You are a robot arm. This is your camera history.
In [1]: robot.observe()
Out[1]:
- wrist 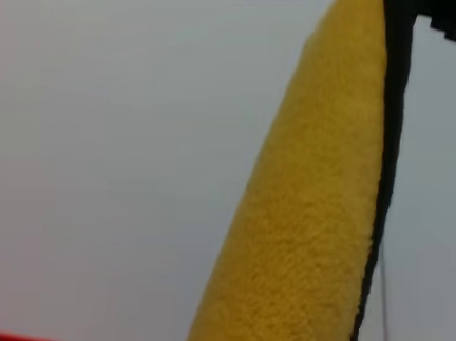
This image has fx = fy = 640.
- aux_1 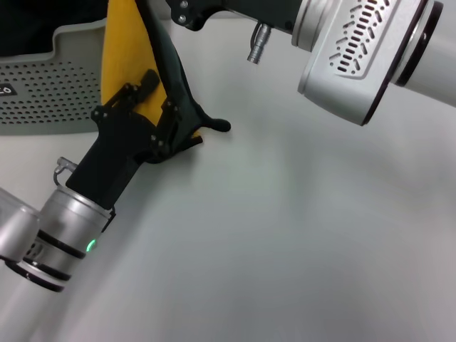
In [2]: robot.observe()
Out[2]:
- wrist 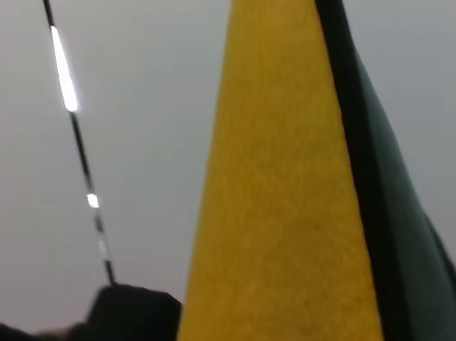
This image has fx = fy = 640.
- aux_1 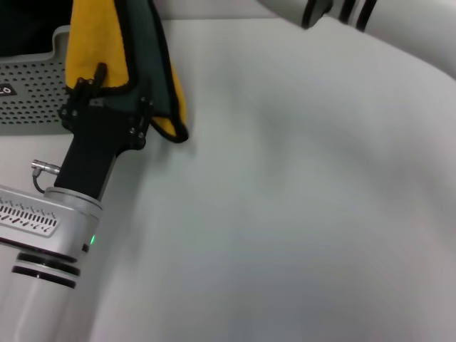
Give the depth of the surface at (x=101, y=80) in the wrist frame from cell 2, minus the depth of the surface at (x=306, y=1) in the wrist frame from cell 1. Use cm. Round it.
-9cm
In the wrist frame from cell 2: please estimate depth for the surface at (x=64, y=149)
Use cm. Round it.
approximately 46cm
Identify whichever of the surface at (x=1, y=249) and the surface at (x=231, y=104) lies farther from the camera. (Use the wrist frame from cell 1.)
the surface at (x=231, y=104)
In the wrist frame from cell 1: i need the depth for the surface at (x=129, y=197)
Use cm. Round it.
approximately 46cm
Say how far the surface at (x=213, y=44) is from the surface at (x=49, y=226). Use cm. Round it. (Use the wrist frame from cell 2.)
approximately 18cm
